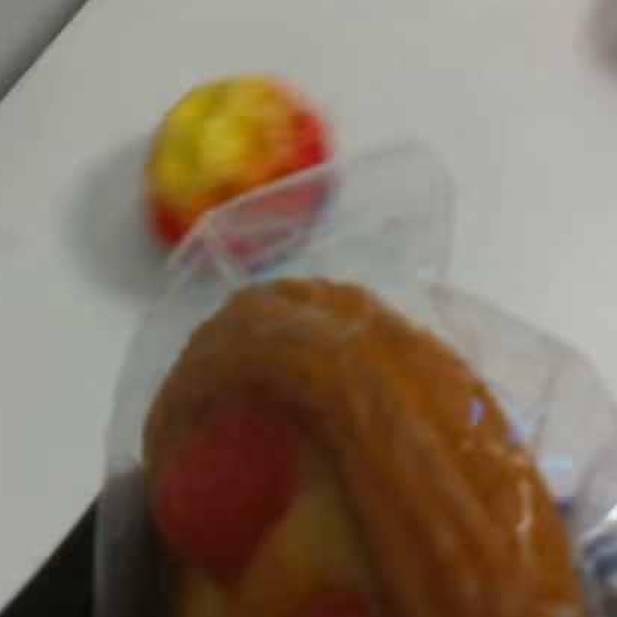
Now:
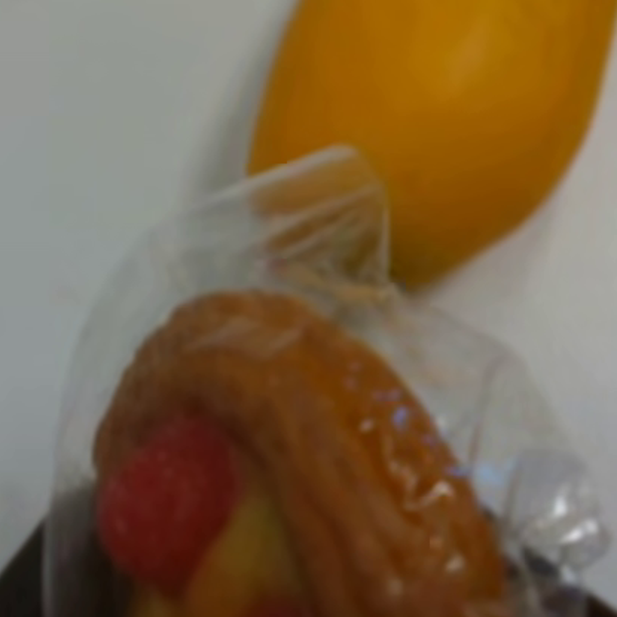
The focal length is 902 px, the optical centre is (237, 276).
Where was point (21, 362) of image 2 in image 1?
[533, 55]
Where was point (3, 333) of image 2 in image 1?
[523, 37]
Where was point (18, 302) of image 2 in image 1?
[534, 21]
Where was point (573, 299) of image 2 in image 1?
out of view
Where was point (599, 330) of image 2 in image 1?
out of view
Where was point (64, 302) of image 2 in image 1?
[562, 28]
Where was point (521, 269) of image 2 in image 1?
out of view
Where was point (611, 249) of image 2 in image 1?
out of view
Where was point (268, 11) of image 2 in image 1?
out of view
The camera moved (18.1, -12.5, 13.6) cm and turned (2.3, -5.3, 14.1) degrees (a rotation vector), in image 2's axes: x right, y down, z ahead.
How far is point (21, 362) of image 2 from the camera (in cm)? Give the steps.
Same point in image 1: (533, 55)
Lens distortion: small
With the camera's turn undone = (533, 55) rotated by (-2.3, 5.3, -14.1) degrees = (563, 9)
Disparity in x = 563 - 21 = 542 px
Pixels from centre = 563 - 237 = 326 px
Depth = (focal length * move right - pixels from centre * move ahead) / disparity = (902 * 18.1 - 326 * 13.6) / 542 = (16326.2 - 4433.6) / 542 = 11892.6 / 542 = 21.9 cm
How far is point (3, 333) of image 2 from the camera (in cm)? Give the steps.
Same point in image 1: (523, 37)
Lens distortion: small
With the camera's turn undone = (523, 37) rotated by (-2.3, 5.3, -14.1) degrees = (548, -5)
Disparity in x = 548 - 3 = 545 px
Pixels from centre = 548 - 237 = 311 px
Depth = (focal length * move right - pixels from centre * move ahead) / disparity = (902 * 18.1 - 311 * 13.6) / 545 = (16326.2 - 4229.6) / 545 = 12096.6 / 545 = 22.2 cm
